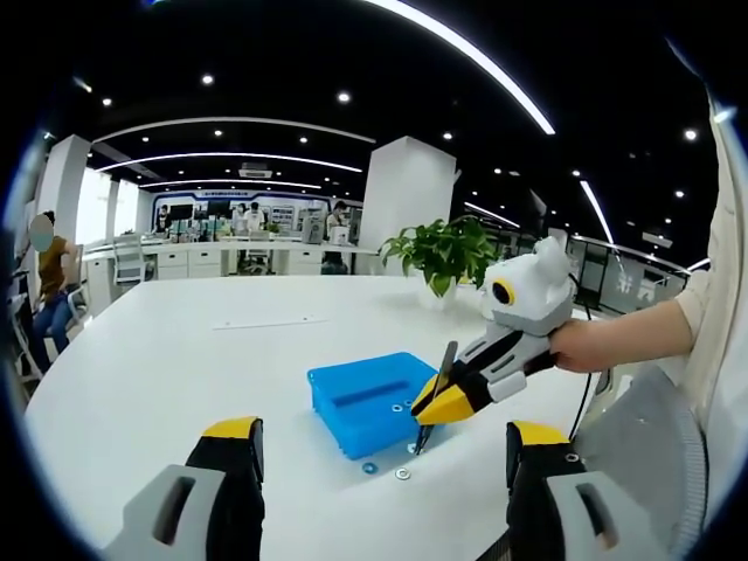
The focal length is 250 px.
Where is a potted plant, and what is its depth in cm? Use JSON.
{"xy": [443, 251], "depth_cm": 69.9}
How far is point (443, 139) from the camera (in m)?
2.890
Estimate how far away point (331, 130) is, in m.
2.964
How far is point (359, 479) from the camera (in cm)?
19.7
